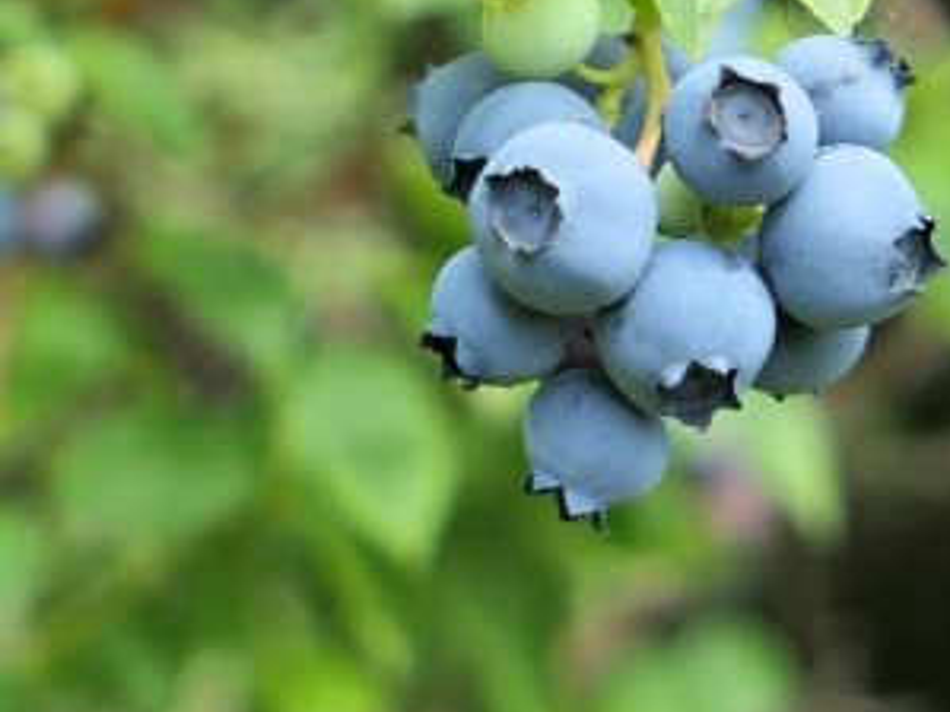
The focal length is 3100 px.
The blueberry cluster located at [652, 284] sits 24.8 centimetres from the camera.
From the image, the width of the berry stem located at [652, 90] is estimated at 0.2 centimetres.
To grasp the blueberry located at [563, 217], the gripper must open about 1.5 centimetres.
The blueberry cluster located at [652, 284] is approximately 4.0 centimetres in width.
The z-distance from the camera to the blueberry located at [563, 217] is 24.0 centimetres.
